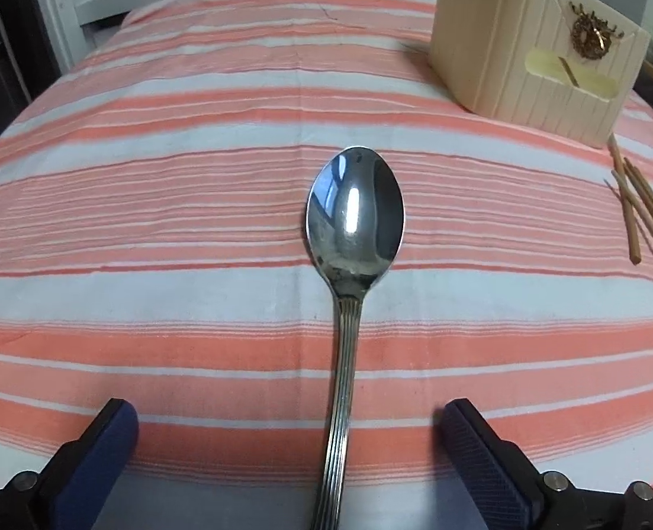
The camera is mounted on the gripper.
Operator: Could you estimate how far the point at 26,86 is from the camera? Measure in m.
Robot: 0.498 m
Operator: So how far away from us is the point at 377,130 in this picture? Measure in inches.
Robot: 8.2 in
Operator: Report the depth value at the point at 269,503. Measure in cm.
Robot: 8.8 cm
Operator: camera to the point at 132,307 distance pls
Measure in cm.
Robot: 12.6 cm
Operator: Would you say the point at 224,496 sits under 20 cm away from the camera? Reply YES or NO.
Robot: YES
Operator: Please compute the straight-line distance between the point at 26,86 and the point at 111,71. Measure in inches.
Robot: 19.1 in
